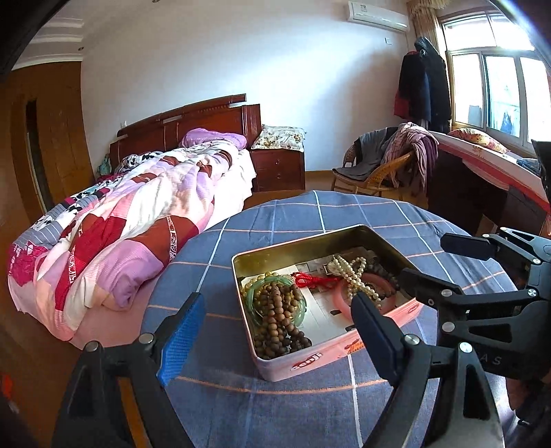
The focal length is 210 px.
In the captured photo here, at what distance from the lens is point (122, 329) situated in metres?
0.380

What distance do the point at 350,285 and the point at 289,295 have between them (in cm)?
8.3

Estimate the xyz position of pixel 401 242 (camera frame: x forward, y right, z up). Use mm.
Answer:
(324, 214, -7)

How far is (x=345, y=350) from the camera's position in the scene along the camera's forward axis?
6.64 inches

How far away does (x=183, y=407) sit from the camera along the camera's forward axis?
0.130m

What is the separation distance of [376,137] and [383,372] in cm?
157.9

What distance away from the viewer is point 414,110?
1.496 meters

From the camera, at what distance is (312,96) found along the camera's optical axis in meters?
1.950

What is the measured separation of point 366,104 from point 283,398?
8.757 feet

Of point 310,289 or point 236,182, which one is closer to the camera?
point 310,289

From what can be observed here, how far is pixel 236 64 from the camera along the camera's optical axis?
174.3cm

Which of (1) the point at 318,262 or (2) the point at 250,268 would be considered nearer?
(2) the point at 250,268

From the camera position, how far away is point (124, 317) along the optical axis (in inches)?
15.47

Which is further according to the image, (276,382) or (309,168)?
(309,168)

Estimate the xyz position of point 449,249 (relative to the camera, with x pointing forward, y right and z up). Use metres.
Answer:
(0.148, 0.157, -0.011)

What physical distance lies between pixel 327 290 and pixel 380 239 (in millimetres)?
101

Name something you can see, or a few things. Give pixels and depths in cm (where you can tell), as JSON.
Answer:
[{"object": "pink tin", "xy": [300, 241], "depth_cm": 27.8}, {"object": "green bangle", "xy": [251, 293]}, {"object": "blue checked tablecloth", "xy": [310, 214], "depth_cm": 41.6}, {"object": "desk", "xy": [482, 186]}, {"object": "red cord", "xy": [310, 279]}]

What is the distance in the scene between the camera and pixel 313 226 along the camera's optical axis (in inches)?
15.16
